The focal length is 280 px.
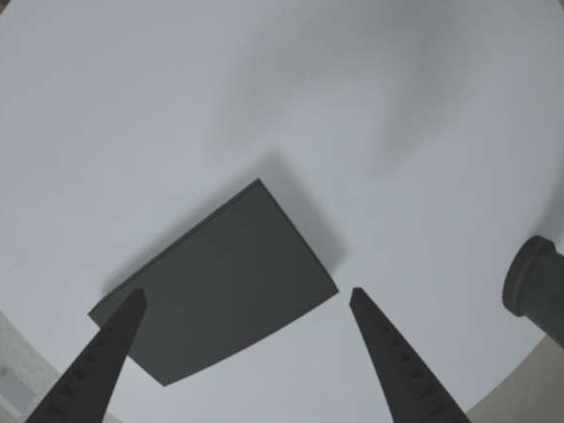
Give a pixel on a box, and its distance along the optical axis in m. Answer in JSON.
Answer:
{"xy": [222, 288], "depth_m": 0.168}

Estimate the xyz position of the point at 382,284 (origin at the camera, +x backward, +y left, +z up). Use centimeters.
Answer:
(-20.7, -8.0, -5.6)

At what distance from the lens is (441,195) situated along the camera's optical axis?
195 millimetres

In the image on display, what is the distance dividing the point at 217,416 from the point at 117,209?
0.23 m

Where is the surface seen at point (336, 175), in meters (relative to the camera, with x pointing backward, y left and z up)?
(-0.183, -0.037, 0.024)

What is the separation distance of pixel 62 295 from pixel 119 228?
98 millimetres

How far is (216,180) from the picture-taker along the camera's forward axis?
176 mm

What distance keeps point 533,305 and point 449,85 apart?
0.716 feet

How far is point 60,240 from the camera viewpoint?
6.78 inches

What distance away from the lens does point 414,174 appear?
0.619 feet

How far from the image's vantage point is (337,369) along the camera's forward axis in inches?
8.85

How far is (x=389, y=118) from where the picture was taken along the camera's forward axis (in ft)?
0.58

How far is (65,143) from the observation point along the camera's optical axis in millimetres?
156

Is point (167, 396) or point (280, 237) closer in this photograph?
point (280, 237)

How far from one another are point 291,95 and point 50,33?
19.8cm

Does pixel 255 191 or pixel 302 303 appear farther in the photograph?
pixel 302 303

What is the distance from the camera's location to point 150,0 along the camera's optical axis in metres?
0.14
